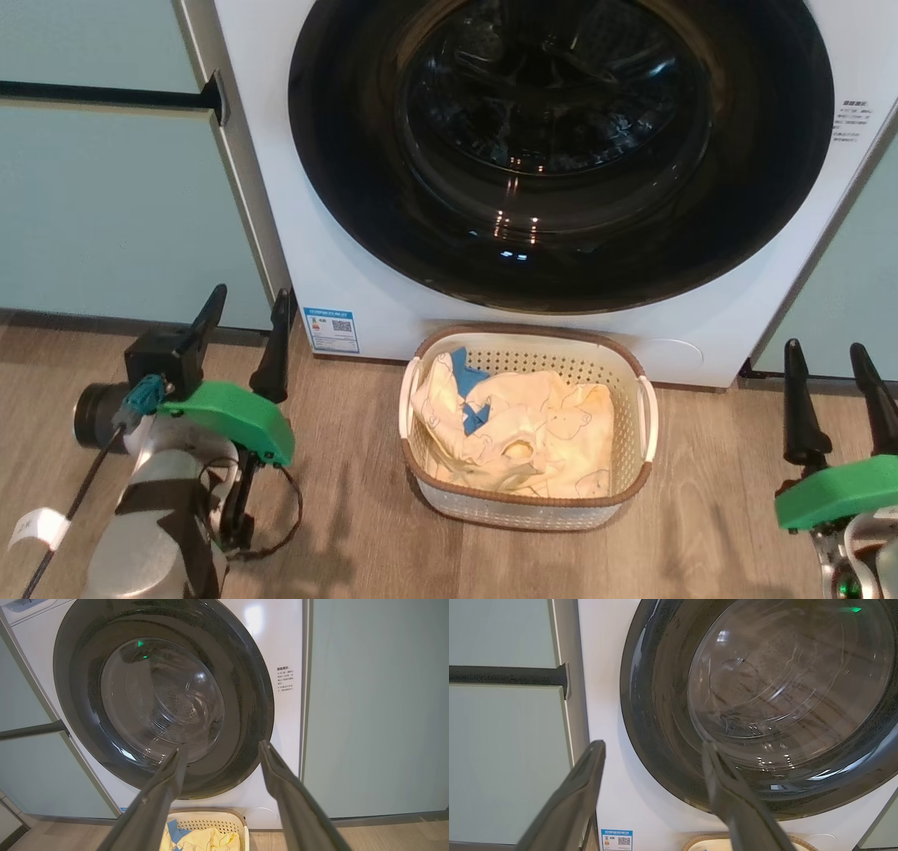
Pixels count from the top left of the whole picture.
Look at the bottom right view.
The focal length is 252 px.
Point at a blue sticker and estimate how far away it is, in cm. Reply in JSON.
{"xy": [617, 843], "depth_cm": 54.9}
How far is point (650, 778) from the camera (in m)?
0.453
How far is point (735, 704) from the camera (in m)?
0.399
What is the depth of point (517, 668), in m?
0.360
